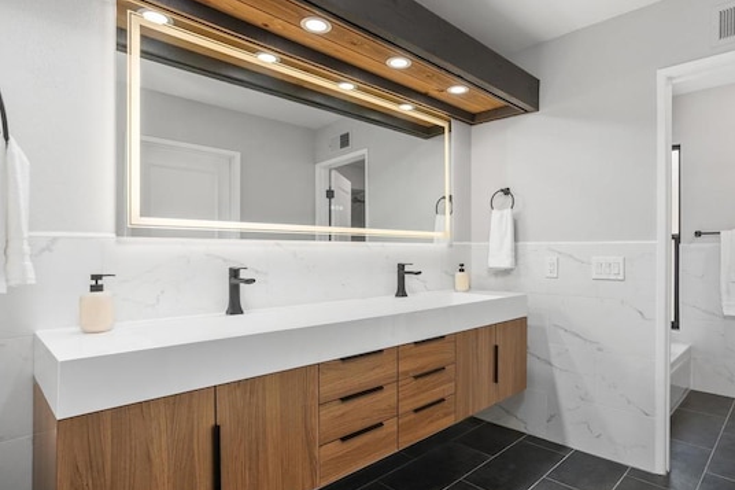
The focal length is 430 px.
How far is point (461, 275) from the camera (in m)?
2.711
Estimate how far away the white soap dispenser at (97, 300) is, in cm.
134.0
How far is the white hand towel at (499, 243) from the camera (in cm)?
263.7
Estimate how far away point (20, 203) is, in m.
1.121
